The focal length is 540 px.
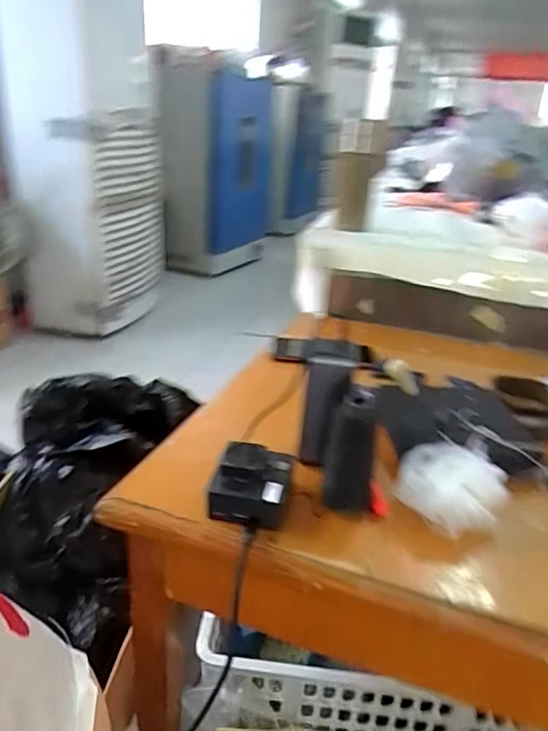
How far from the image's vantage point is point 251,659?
0.71 m

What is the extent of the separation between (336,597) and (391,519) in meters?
0.10

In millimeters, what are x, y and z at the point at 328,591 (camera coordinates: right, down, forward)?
(45, 188, 451)

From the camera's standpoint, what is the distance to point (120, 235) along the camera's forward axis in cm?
215.6

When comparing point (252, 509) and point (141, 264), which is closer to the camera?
point (252, 509)

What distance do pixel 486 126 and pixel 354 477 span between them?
1.33 meters

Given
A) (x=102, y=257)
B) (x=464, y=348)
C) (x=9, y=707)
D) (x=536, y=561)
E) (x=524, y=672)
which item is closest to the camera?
(x=9, y=707)

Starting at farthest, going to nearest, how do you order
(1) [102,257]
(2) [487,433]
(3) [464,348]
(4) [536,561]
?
(1) [102,257] → (3) [464,348] → (2) [487,433] → (4) [536,561]

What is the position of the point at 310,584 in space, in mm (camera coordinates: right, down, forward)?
(31, 184, 455)

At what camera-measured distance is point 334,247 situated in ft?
3.28

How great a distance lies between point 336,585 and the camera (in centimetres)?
44.7

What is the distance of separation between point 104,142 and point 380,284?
136.5cm

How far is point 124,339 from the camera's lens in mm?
2185

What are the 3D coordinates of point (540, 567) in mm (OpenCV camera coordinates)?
(232, 176, 473)

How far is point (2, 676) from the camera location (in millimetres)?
197

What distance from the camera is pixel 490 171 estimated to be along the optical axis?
4.886 feet

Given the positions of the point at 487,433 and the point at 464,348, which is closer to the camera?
the point at 487,433

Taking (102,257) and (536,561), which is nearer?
(536,561)

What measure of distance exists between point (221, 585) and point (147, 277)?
1926 mm

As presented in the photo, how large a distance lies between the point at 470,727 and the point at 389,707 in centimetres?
10.8

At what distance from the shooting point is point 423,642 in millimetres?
452

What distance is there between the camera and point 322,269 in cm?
100.2

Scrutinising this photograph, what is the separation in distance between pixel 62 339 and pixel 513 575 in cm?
206.8
